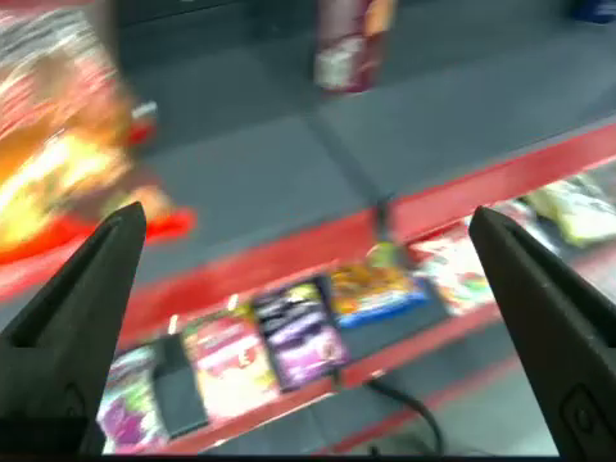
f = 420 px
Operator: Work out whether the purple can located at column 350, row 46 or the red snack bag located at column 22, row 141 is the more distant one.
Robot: the purple can
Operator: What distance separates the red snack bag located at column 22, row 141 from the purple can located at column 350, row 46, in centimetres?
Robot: ~29.9 cm
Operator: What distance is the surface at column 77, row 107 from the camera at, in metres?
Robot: ~0.303 m
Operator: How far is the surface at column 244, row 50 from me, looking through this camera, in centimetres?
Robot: ~51.2 cm
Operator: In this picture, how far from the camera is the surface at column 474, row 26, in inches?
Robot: ~21.7 in
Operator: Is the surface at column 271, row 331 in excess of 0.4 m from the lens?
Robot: yes
